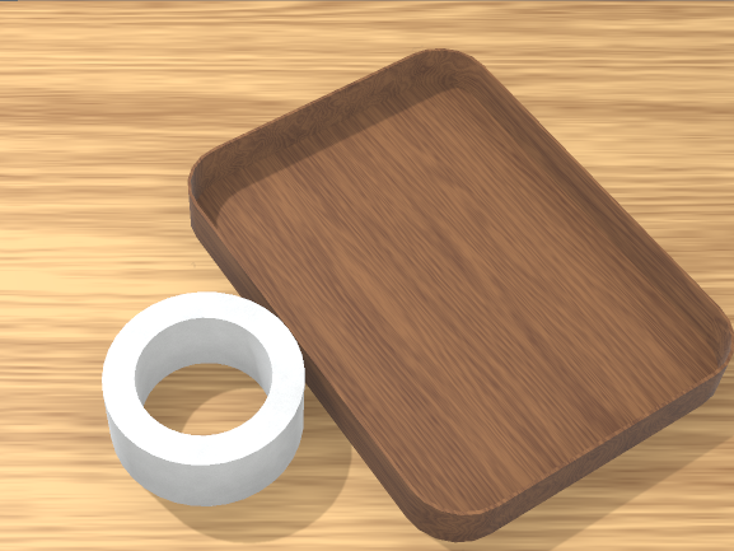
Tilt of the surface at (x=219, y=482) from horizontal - 90 degrees
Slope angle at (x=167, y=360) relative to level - 90 degrees
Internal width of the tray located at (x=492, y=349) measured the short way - 0.216 m
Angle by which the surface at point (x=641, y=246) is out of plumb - 0 degrees
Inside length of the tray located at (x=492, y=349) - 0.290 m
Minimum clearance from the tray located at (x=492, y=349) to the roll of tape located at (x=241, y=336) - 0.005 m
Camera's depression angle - 54 degrees
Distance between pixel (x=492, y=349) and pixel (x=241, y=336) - 0.154 m
